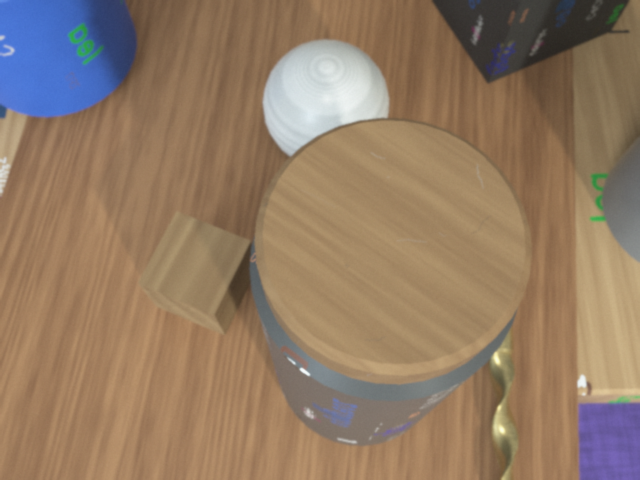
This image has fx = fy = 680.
Work out how far the cube near (199,273) is from the camera's viewpoint. I need it in cm.

27.2 cm

Where along the depth axis is the ball near (321,92), counting from the camera (cm)?

27.9 cm

which one closer to camera, the spot at pixel (202,267) or the jar near (385,273)?

the jar near (385,273)

Is the spot at pixel (510,108) out past 20 cm from the camera? (yes/no)

yes

Along the viewing direction, how far away is the spot at pixel (515,209) (cm)?

15.7 cm

Is the spot at pixel (464,41) further away from the camera than the spot at pixel (431,466)? (yes/no)

yes

what depth is the spot at pixel (41,19) at
I need it in cm.

27.4 cm

